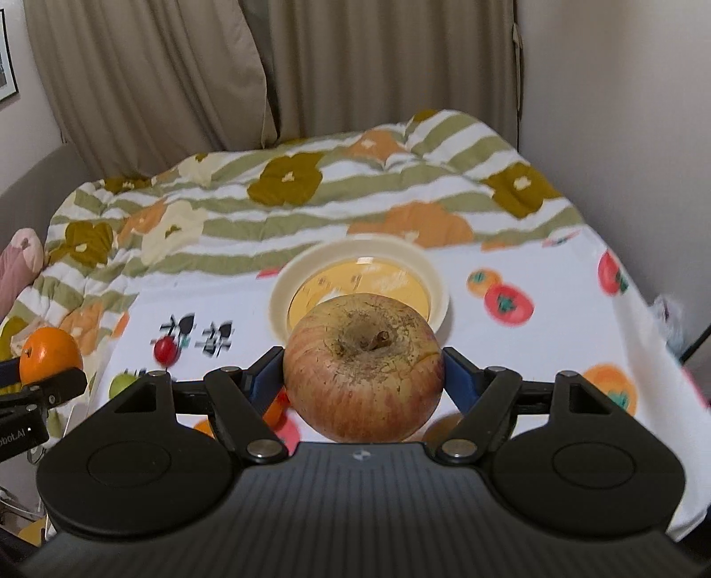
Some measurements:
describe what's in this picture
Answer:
A black gripper holds a reddish-yellow apple over a bed with a striped floral cover and a white fruit-print cloth, with a cream bowl and other fruit nearby and curtains behind.
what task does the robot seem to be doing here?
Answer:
It seems to be picking up fruit, likely to put it in the bowl.
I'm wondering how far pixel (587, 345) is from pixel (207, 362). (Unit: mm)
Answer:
433
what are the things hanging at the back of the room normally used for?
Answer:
Curtains are used to cover a window and block light or give privacy.
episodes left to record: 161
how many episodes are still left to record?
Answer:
161 episodes
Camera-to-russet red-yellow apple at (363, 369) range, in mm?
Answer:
108
